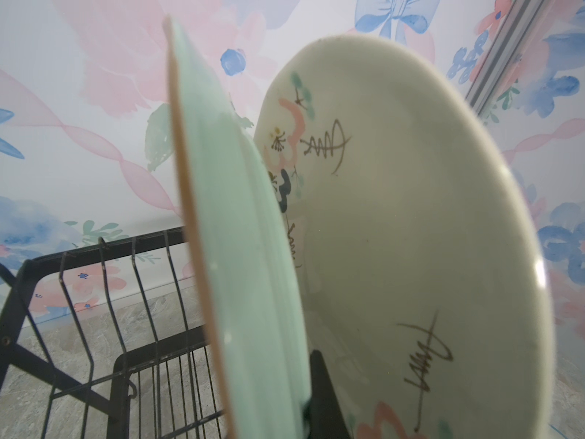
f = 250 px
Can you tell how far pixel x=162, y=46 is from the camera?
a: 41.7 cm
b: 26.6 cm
b: 26.6 cm

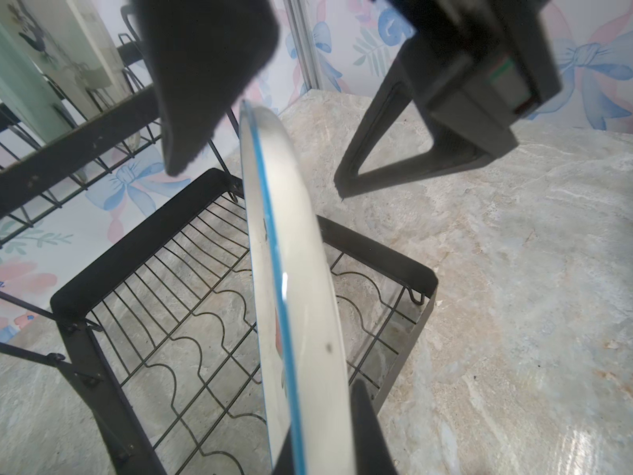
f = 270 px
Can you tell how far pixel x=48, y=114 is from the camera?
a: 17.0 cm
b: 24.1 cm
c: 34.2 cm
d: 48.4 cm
a: 17.0 cm

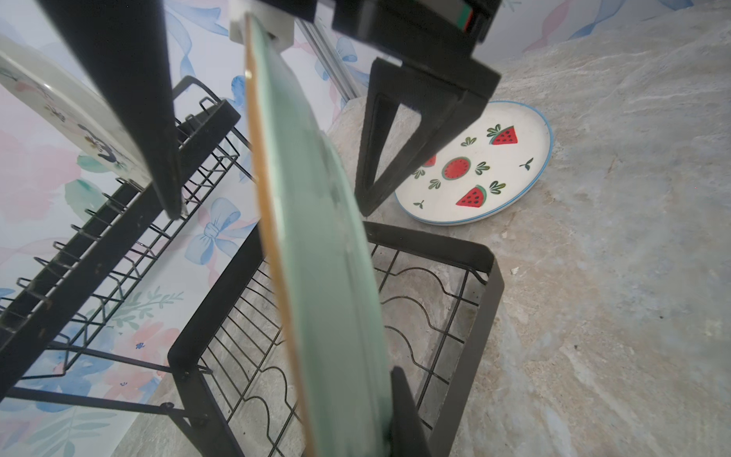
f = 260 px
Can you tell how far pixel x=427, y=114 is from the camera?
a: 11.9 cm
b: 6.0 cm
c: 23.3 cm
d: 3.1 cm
a: 11.9 cm

